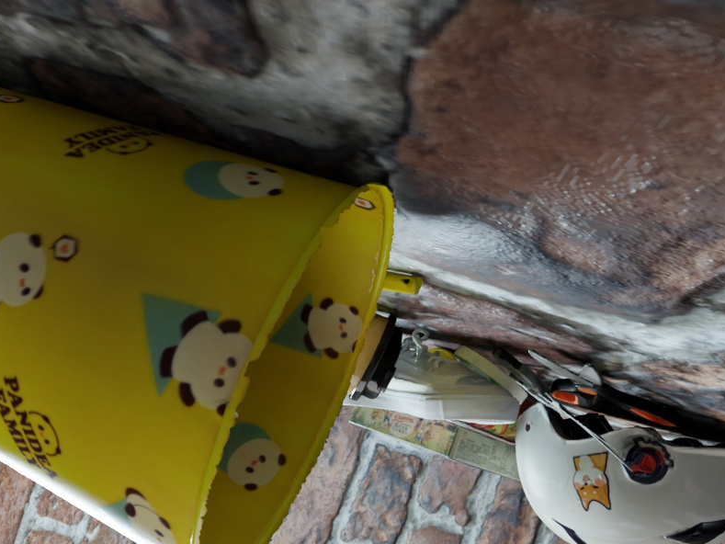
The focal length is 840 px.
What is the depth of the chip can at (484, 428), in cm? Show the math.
Edges: (430, 346), (510, 443)
Actual span across the line of sight: about 15.1 cm
Span in the image = sqrt((510 - 430)^2 + (443 - 346)^2) = 126 px
Distance = focal length * actual span / span in the image = 840 * 15.1 / 126 = 100.7 cm
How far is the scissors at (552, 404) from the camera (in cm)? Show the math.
Edges: (496, 349), (622, 463)
Actual span across the line of sight: about 16.5 cm
Span in the image = sqrt((622 - 496)^2 + (463 - 349)^2) = 170 px
Distance = focal length * actual span / span in the image = 840 * 16.5 / 170 = 81.5 cm
